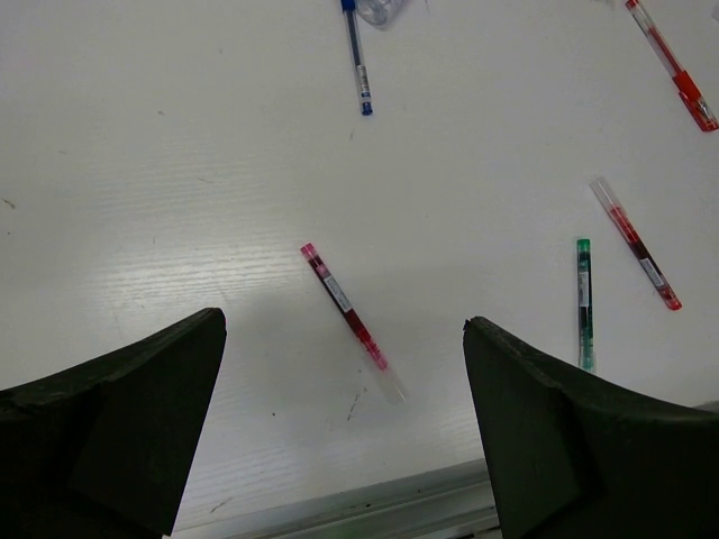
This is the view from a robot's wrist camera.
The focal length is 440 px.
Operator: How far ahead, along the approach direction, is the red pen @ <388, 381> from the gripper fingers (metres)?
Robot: 0.071 m
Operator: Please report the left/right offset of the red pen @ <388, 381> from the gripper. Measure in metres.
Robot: 0.028 m right
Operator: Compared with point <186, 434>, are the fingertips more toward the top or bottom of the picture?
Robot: top
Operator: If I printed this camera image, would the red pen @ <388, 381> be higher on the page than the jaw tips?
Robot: no
